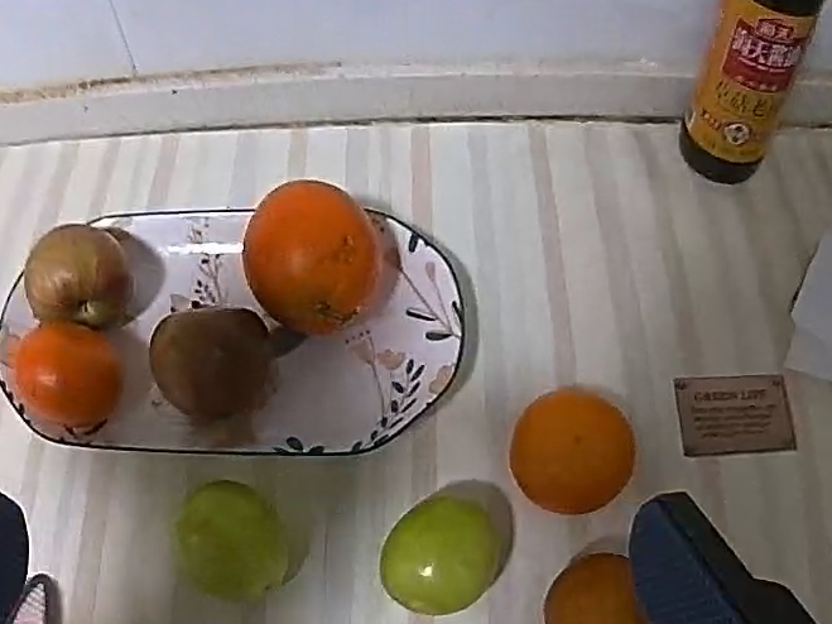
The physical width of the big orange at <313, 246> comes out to 79 millimeters.
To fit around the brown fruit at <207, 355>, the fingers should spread 62 millimeters.
